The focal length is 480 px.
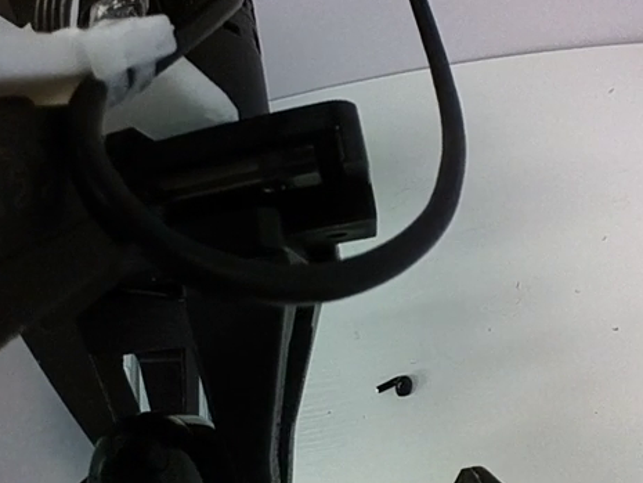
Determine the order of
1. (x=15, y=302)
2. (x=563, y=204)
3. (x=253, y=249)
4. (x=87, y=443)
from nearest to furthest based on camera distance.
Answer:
(x=15, y=302) → (x=253, y=249) → (x=87, y=443) → (x=563, y=204)

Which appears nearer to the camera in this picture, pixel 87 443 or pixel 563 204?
pixel 87 443

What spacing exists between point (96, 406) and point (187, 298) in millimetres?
39

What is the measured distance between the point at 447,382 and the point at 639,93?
18.66 inches

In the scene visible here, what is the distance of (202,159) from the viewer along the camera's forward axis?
0.091 m

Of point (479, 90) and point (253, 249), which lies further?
point (479, 90)

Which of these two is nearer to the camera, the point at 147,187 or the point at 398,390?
the point at 147,187

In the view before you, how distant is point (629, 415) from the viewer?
13.79 inches

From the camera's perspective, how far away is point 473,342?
412mm

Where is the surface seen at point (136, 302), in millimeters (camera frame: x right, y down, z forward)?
(-43, 14, 104)

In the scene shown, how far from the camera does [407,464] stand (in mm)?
369

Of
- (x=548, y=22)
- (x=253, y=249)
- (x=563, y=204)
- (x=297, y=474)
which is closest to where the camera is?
(x=253, y=249)

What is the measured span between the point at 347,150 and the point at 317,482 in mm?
360

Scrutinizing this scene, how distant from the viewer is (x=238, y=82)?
11.6 centimetres

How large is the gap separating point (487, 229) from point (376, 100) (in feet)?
0.724

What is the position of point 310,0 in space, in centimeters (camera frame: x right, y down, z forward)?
(-0.9, -27.0, 48.9)

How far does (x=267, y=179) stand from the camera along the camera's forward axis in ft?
0.303

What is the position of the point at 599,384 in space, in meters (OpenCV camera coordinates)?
(0.255, 0.126, 0.371)

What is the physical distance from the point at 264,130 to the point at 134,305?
0.051 meters

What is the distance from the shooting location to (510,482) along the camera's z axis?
345 millimetres

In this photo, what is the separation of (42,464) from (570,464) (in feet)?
1.703

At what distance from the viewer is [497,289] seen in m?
0.434

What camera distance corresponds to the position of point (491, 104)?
54.9 centimetres
